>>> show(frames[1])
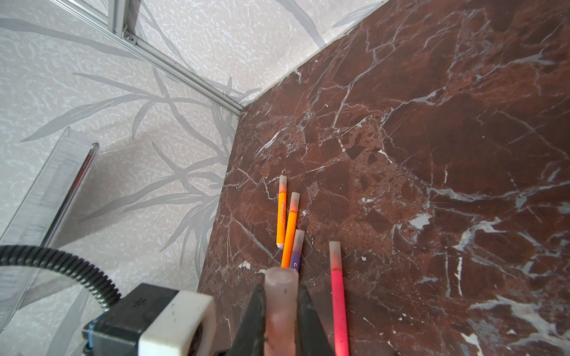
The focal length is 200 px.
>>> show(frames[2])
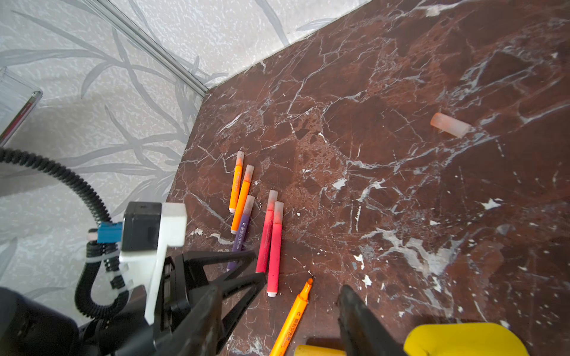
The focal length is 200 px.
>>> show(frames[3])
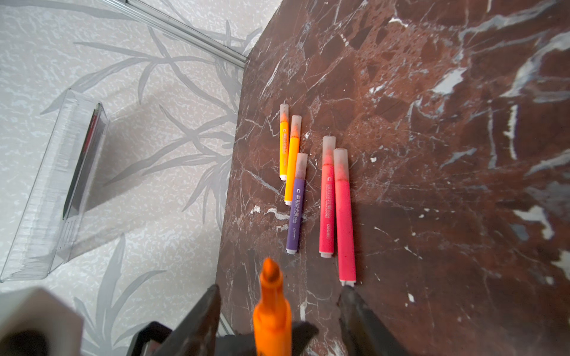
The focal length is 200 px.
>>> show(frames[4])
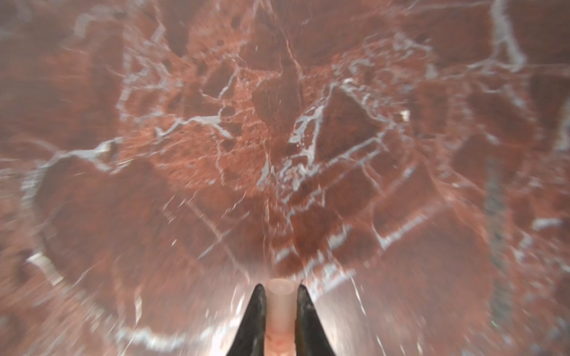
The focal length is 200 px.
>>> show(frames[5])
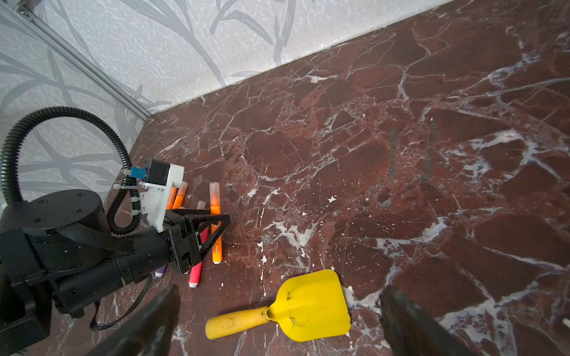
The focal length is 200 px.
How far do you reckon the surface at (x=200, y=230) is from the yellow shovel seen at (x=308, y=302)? 17.7 cm
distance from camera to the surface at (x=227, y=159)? 47.5 cm
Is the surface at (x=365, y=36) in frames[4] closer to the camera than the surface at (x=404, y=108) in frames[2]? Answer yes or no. yes
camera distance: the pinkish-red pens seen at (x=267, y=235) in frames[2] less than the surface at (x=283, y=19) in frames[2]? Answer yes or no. yes
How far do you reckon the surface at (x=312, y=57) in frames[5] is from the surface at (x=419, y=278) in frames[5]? 50.0 cm
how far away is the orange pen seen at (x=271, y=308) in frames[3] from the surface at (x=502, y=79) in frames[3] 19.1 cm
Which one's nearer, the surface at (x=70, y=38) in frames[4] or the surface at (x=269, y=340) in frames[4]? the surface at (x=269, y=340) in frames[4]
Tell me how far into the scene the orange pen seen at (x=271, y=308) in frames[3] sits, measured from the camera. 8.8 cm
